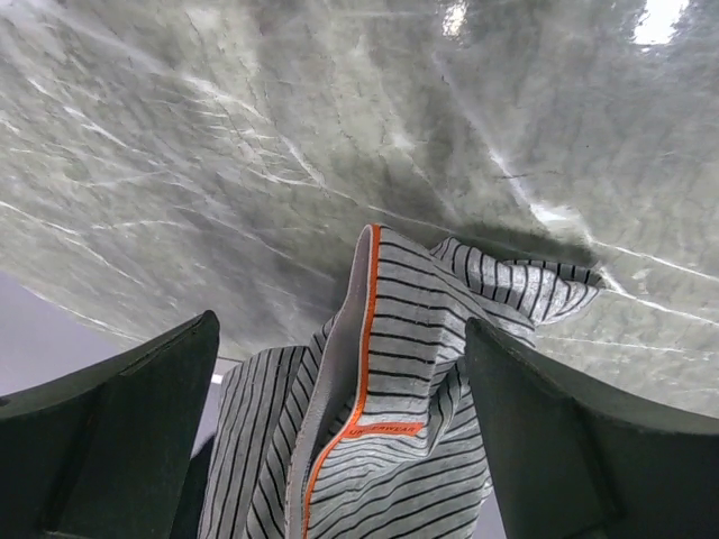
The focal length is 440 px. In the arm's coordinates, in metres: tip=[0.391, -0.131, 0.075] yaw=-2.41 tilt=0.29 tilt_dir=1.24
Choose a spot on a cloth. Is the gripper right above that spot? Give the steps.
Cloth: at (351, 437)
Where the gripper would land: (346, 305)
Error right in the picture ~ 0.012 m
Error up in the picture ~ -0.018 m
Picture right, in the arm's axes = (cos(yaw), sin(yaw)) = (cos(-2.41), sin(-2.41)) = (-0.744, -0.668)
Picture up, in the arm's axes = (-sin(yaw), cos(yaw)) = (0.668, -0.744)
Move = error right * picture right + error up * picture up = 0.012 * (-0.744, -0.668) + (-0.018) * (0.668, -0.744) = (-0.021, 0.005) m
Target = tip + move = (0.391, -0.131) + (-0.021, 0.005) = (0.370, -0.126) m
Distance to move = sqrt((-0.021)**2 + 0.005**2) = 0.022 m
Lined up (within 0.02 m)? 0.022 >= 0.02, so no
